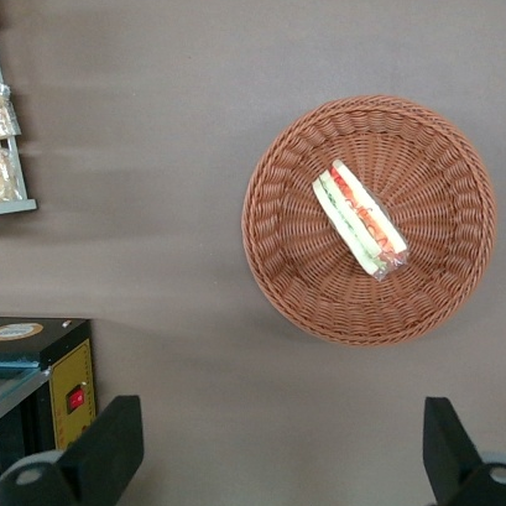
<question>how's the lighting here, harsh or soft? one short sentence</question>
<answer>The lighting is soft and fairly even, with only faint shadows.</answer>
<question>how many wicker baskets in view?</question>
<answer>just one</answer>
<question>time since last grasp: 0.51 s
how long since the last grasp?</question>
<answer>0.51 s</answer>
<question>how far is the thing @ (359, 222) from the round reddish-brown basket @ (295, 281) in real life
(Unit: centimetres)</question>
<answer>13.7 cm.</answer>
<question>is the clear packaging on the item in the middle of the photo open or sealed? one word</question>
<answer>Sealed</answer>
